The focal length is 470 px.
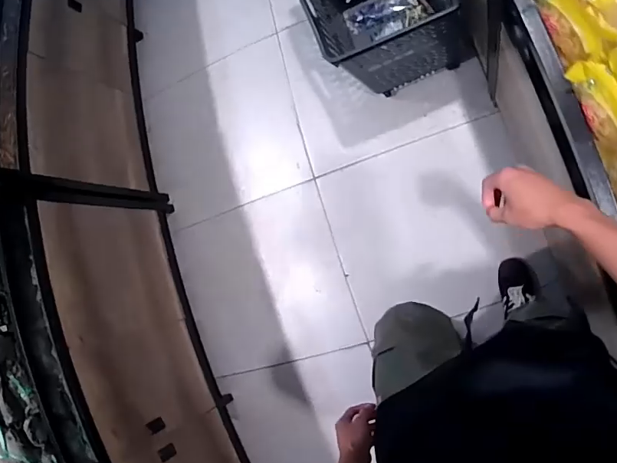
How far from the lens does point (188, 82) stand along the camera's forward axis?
1921 mm

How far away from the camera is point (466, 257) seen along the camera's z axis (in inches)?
58.28

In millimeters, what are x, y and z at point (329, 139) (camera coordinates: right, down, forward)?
(69, -319, 1632)

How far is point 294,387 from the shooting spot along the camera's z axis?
68.62 inches

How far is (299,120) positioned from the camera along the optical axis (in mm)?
1692

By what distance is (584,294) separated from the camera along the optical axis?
41.57 inches

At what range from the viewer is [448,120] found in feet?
4.905

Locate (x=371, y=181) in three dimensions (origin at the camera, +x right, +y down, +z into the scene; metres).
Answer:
(0.212, -0.169, 1.574)

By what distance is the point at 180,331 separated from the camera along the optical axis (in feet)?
5.561

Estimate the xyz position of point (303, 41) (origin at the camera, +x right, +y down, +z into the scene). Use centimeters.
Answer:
(-4.2, -73.0, 173.7)

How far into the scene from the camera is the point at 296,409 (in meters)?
1.754

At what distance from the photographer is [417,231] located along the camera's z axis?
5.013ft
